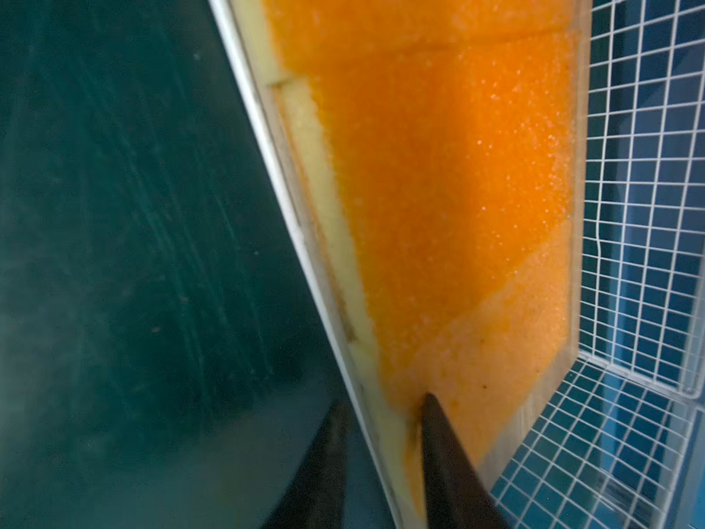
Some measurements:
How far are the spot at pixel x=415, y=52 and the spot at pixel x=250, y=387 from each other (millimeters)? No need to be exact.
101
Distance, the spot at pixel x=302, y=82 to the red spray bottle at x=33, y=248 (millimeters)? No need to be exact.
No red spray bottle visible.
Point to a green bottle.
No green bottle in this image.
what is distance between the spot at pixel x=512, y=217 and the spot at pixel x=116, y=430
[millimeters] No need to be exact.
133
